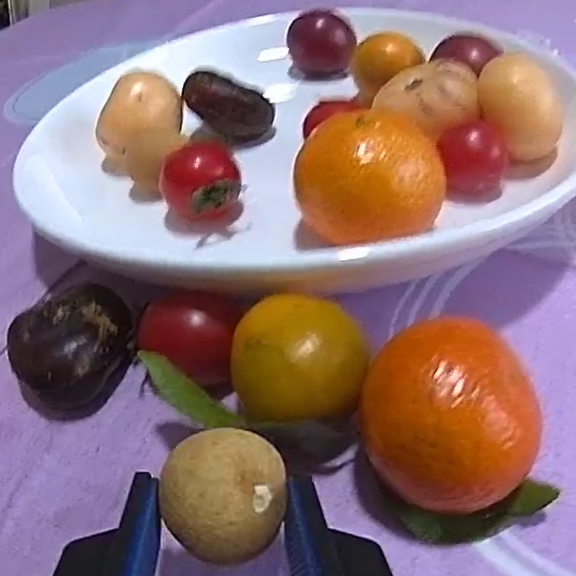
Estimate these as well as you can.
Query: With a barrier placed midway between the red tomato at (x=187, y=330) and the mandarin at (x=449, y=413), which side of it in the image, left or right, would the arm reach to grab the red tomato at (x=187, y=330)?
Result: Left
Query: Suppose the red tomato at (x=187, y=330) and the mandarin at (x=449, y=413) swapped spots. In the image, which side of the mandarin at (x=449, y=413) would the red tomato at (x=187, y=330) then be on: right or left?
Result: Right
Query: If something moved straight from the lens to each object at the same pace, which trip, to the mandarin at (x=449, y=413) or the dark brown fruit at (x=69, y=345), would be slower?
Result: The dark brown fruit
